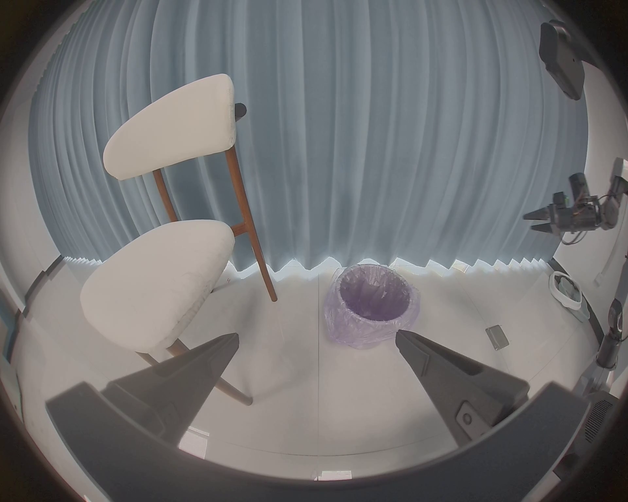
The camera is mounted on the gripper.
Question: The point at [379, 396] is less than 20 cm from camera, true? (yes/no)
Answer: No.

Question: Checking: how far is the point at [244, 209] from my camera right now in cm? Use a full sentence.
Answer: The point at [244, 209] is at a depth of 44.8 cm.

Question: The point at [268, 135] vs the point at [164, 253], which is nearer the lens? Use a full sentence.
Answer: Comparing the point at [268, 135] and the point at [164, 253], the smaller distance from the camera belongs to the point at [164, 253].

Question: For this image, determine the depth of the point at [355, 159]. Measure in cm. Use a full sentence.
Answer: The camera depth at the point at [355, 159] is 52.3 cm.

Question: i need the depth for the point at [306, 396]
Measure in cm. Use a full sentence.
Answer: From the lens, the point at [306, 396] is about 42.3 cm away.

